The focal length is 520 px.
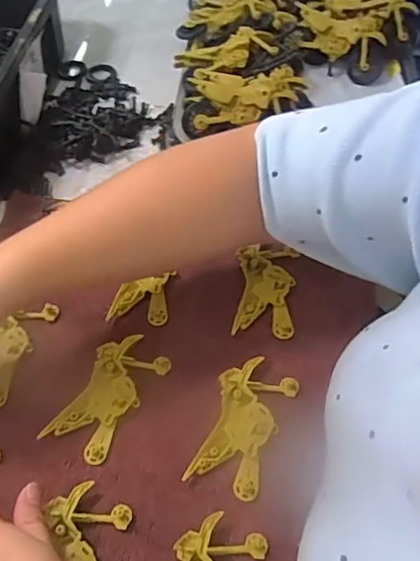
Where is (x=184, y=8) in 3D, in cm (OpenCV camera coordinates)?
(-4.3, -37.7, 74.7)

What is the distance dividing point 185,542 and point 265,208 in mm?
224

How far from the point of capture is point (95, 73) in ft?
2.163

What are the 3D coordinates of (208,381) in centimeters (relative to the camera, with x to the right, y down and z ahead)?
(-0.5, 7.9, 39.8)

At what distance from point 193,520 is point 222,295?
0.169m

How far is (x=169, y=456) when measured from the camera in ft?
1.201

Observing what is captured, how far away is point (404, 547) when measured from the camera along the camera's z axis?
24.0 cm

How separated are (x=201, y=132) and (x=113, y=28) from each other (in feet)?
0.996

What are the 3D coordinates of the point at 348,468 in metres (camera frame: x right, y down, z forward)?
(0.073, 0.104, 0.293)

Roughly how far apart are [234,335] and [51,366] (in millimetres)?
148

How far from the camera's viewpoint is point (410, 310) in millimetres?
326

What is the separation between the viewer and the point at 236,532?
338mm

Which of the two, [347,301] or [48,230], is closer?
[48,230]

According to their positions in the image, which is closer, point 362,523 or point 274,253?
point 362,523

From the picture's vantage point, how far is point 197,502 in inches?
13.65

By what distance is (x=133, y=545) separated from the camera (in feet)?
1.077

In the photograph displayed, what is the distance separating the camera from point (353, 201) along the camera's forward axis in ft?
1.061

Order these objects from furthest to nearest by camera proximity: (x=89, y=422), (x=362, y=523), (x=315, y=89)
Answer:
(x=315, y=89) > (x=89, y=422) > (x=362, y=523)

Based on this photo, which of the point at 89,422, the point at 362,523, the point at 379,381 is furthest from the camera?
the point at 89,422

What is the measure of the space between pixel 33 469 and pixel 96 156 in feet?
1.115

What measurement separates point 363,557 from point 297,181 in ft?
0.700

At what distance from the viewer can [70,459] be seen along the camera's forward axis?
1.183 feet

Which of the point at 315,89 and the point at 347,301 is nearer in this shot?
the point at 347,301
